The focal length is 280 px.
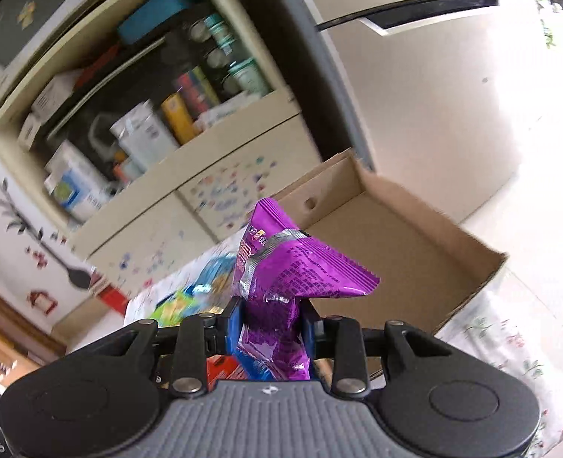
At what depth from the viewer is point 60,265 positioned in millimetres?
915

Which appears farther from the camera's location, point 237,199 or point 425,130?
point 237,199

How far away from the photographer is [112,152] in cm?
44.7

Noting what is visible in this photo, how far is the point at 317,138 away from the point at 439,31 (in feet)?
0.994

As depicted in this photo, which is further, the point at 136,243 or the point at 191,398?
the point at 136,243

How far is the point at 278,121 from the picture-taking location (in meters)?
0.428

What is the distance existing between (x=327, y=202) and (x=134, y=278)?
420mm

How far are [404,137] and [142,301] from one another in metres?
0.577

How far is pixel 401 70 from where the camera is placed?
0.324 m

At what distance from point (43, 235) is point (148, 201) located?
83.0 centimetres

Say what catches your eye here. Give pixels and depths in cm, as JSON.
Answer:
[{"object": "purple snack bag", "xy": [289, 268], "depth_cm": 11.0}]

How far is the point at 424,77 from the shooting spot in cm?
33.7

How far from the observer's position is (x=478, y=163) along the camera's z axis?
1.558ft

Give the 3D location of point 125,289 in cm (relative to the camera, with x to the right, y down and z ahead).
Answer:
(-34.1, 12.9, 52.8)

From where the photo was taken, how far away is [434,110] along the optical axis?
375 millimetres

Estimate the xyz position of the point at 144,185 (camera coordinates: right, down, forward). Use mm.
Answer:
(-231, -76, 424)

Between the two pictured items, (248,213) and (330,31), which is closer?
(330,31)

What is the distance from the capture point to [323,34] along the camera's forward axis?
11.34 inches
